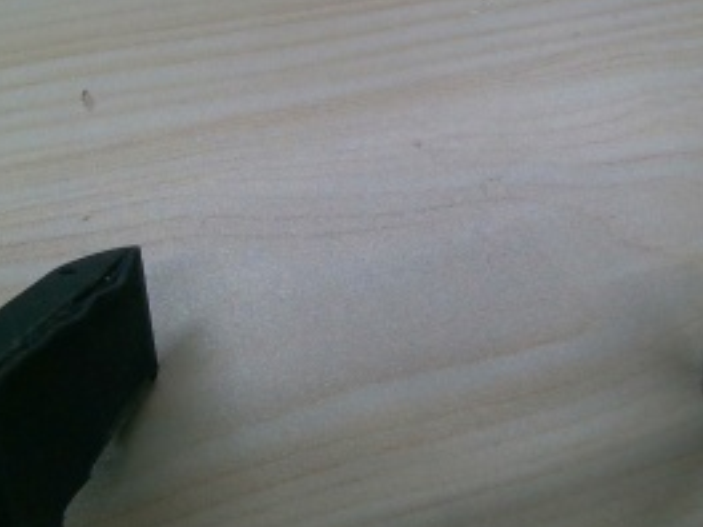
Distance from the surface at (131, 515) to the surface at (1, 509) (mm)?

roughly 32 mm

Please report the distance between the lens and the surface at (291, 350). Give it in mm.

99 mm from the camera.

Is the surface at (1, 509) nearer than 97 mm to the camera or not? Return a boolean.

true

